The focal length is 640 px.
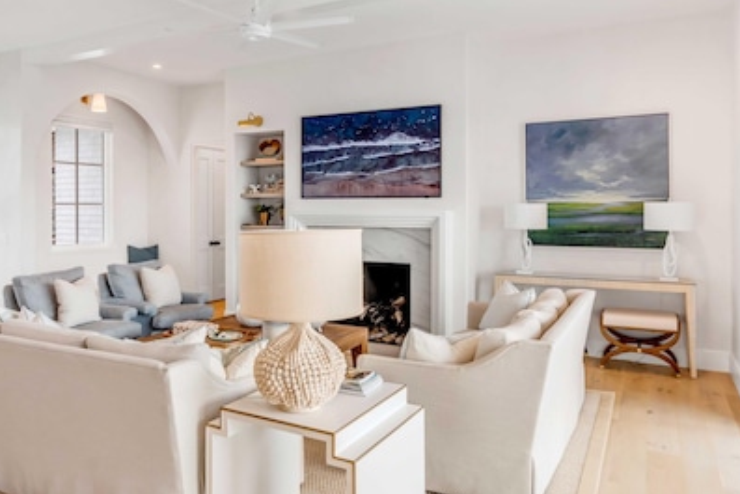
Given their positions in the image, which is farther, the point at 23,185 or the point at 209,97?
the point at 209,97

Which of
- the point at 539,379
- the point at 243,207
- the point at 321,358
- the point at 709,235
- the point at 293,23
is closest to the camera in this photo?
the point at 321,358

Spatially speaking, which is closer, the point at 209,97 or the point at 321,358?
the point at 321,358

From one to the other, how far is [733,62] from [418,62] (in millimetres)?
2401

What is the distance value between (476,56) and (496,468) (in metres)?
4.02

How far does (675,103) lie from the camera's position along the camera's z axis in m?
5.41

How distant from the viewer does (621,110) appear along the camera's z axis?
18.3ft

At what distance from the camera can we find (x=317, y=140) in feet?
20.6

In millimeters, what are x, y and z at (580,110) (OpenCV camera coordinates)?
(1771, -1174, 5689)

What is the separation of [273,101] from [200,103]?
5.92 ft

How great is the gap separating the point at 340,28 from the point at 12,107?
10.6 ft

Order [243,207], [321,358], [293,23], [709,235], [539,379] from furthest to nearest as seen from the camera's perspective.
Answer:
[243,207] > [709,235] > [293,23] > [539,379] > [321,358]

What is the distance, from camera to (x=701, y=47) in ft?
17.4

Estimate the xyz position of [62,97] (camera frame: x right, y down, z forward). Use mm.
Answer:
(-3184, -1544, 6202)

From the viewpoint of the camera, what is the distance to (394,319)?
6236 mm

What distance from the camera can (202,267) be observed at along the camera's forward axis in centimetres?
816

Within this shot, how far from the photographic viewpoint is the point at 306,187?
21.0ft

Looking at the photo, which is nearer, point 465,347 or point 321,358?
point 321,358

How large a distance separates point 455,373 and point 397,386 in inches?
16.3

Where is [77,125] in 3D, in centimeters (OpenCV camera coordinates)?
(-344, -142, 709)

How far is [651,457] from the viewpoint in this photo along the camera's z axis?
358 cm

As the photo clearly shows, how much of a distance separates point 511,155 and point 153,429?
14.7 feet

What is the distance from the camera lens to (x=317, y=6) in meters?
4.66
